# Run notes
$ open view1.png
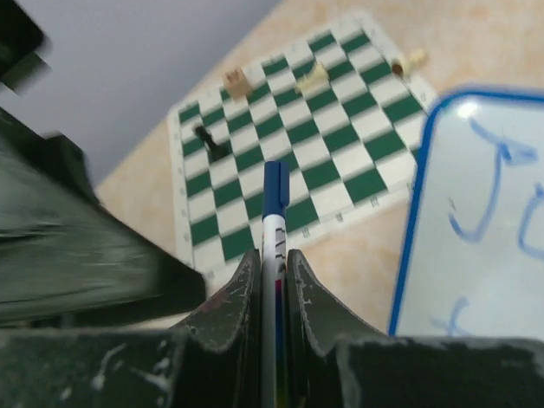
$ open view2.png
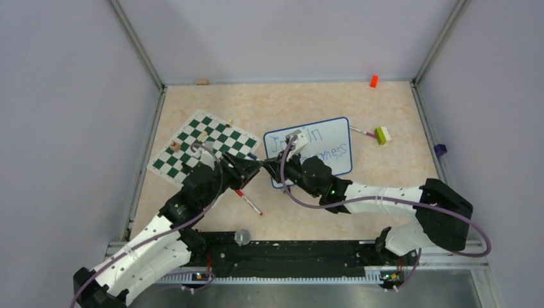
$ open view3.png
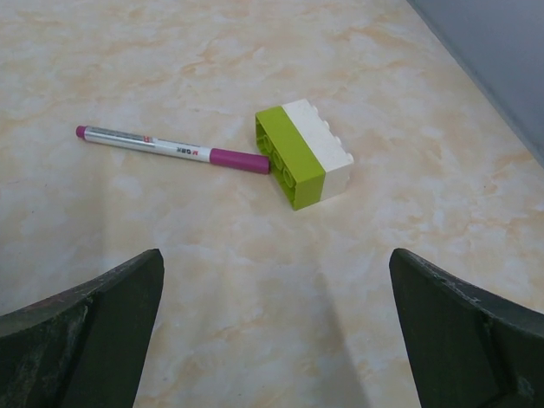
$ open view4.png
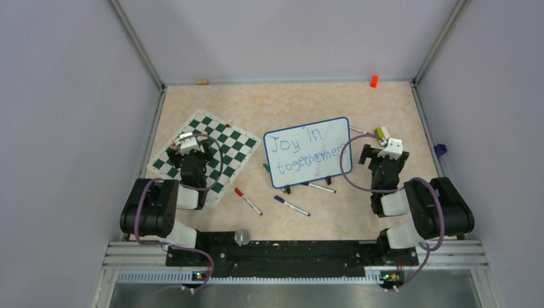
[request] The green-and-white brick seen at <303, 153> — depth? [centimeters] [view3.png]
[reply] 23.4 cm
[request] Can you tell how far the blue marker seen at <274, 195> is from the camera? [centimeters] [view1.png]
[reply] 18.1 cm
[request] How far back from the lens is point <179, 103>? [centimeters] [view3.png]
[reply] 30.2 cm
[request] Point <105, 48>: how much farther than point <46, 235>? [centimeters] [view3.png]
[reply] 10.5 cm
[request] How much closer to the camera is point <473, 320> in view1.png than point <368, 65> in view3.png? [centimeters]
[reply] 13.6 cm
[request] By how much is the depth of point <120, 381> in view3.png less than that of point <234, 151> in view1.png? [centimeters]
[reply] 37.9 cm
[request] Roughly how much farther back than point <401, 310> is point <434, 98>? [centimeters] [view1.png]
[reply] 17.1 cm
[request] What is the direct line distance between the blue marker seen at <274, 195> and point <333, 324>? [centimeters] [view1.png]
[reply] 10.9 cm
